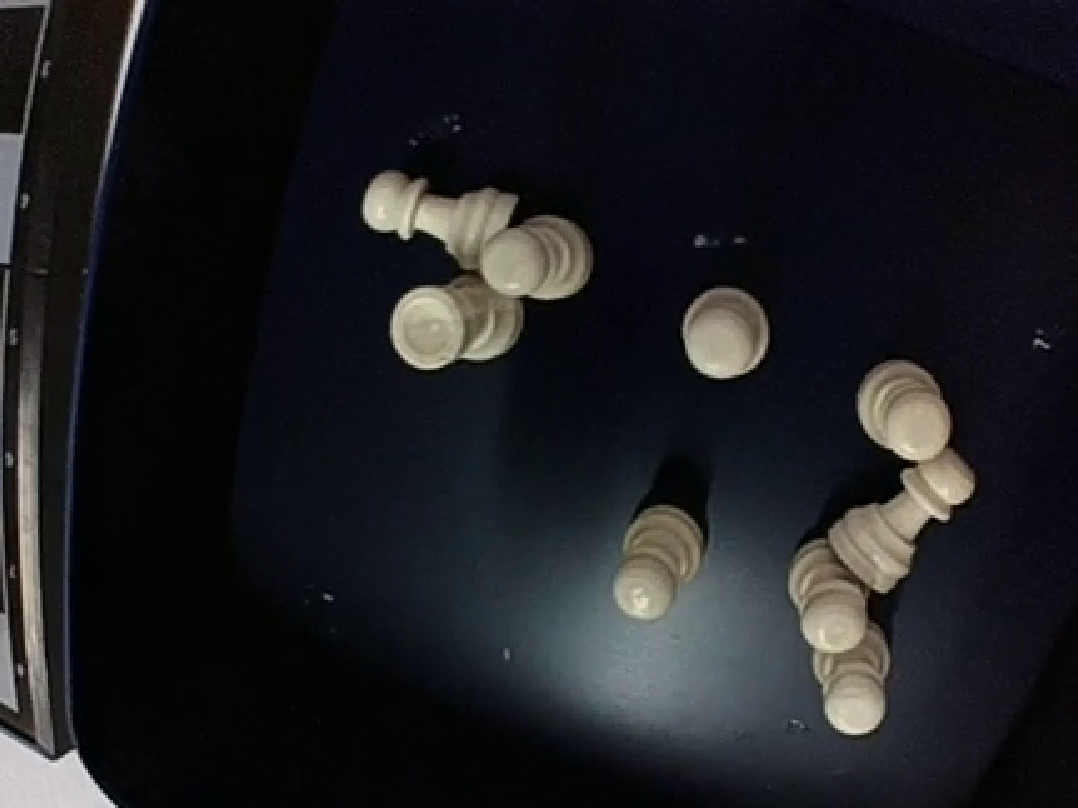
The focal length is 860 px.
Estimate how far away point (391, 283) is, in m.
0.166
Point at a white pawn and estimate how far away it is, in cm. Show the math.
Position in the image: (661, 554)
Endpoints: (623, 546), (690, 580)
Apparent size = sqrt((690 - 623)**2 + (580 - 546)**2) = 75 px
True size ~ 1.4 cm
Depth = focal length * true size / apparent size = 860 * 1.4 / 75 = 16.1 cm
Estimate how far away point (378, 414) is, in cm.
17.4
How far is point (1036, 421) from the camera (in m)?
0.148
